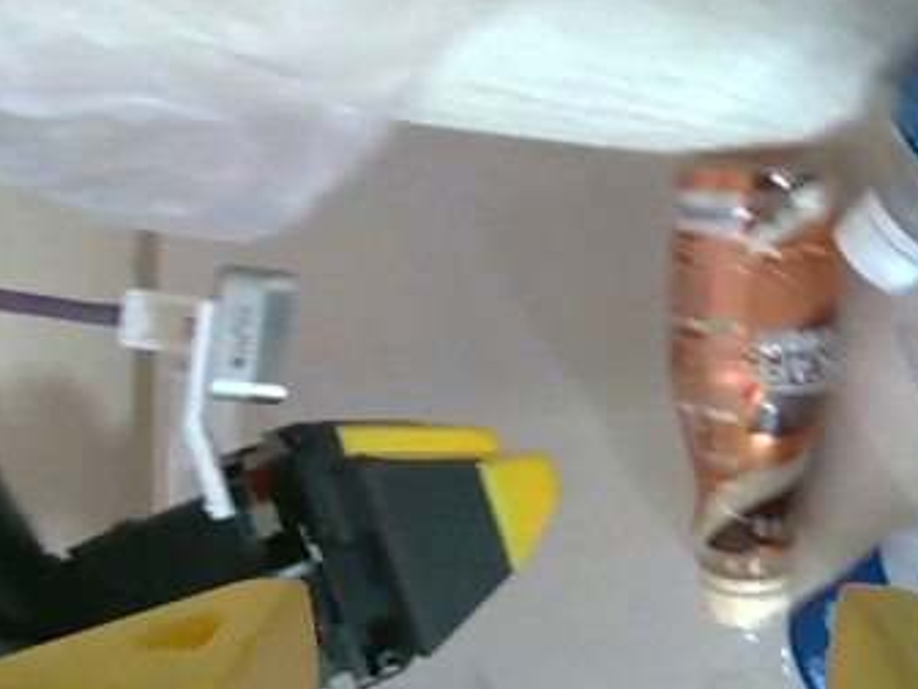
Where would you grab the orange-brown bottle near <755, 236>, its left or right side, to pull it in toward the middle of the image?
Left.
Does the orange-brown bottle near <755, 236> come before or after the image centre in a right-to-left scan?
Before.
